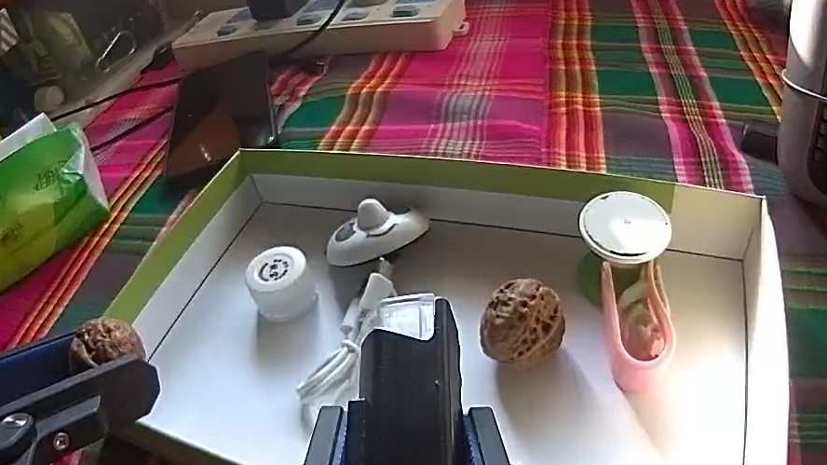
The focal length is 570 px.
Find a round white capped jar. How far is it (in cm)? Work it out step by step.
Pixel: (280, 282)
Endpoints: (266, 249), (297, 319)
Size in the image = √((297 − 266)² + (319 − 249)²) = 77 px
Physical size ≈ 3.2 cm
Distance from the camera = focal length × physical size ÷ size in the image = 570 × 3.2 ÷ 77 = 23.7 cm
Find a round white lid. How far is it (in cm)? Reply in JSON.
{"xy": [625, 225], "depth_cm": 19.3}
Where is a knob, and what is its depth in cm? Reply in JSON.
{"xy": [372, 222], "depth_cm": 23.1}
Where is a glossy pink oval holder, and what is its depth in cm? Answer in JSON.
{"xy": [637, 321], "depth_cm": 18.5}
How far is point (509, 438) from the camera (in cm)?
18.3
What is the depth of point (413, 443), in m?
0.106
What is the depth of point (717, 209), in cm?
19.8
